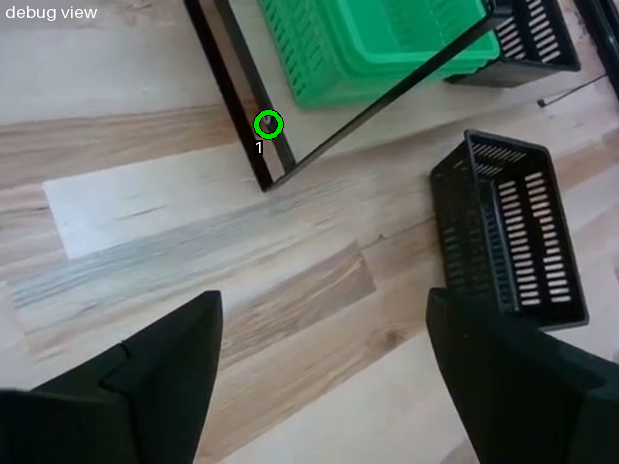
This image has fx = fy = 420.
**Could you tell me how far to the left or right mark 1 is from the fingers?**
It's 0.02m left.

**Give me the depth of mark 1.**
Looks like 0.25m.

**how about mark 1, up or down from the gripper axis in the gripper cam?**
Shift up.

